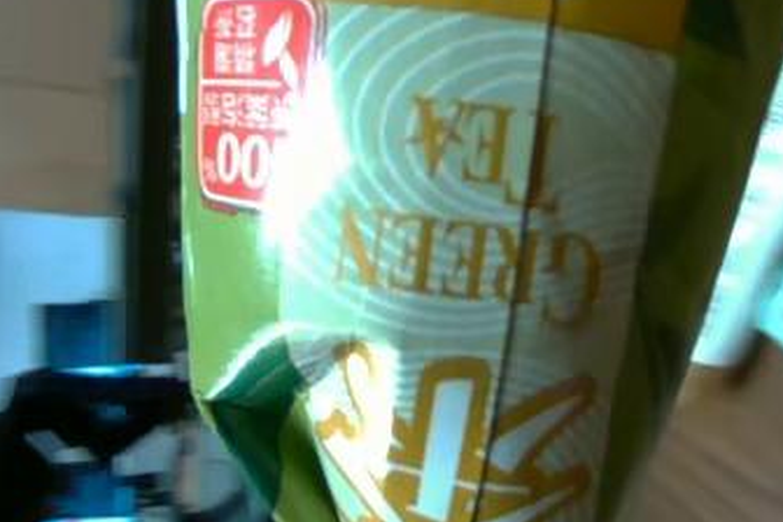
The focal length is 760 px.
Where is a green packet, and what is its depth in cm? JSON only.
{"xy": [490, 26], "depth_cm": 5.6}
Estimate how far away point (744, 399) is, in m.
0.37
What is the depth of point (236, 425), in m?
0.08
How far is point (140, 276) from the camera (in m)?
0.77
